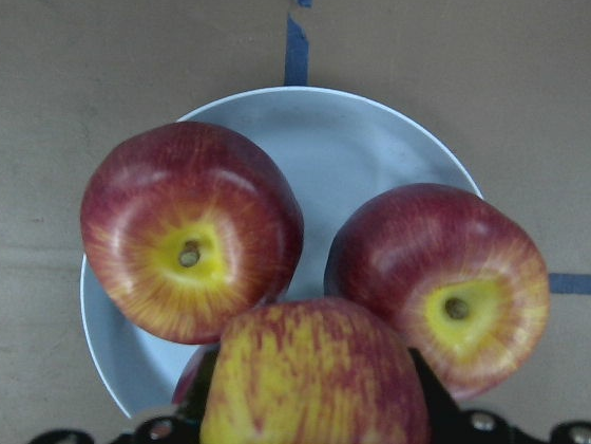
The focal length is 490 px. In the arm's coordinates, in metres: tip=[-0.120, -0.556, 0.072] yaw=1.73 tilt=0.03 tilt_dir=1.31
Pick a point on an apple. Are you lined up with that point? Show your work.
Apple: at (426, 255)
Spot straight below the gripper: (296, 304)
Error right in the picture ≈ 0.039 m
Error up in the picture ≈ 0.038 m
Picture right, in the arm's axes = (cos(yaw), sin(yaw)) = (cos(1.73), sin(1.73)) = (-0.159, 0.987)
Picture up, in the arm's axes = (-sin(yaw), cos(yaw)) = (-0.987, -0.159)
Move = error right × picture right + error up × picture up = 0.039 × (-0.159, 0.987) + 0.038 × (-0.987, -0.159) = (-0.044, 0.032) m
Target = tip + move = (-0.120, -0.556) + (-0.044, 0.032) = (-0.164, -0.524) m
Length of the move = √((-0.044)² + 0.032²) = 0.054 m
Lined up (within 0.02 m)? 0.054 ≥ 0.02, so no
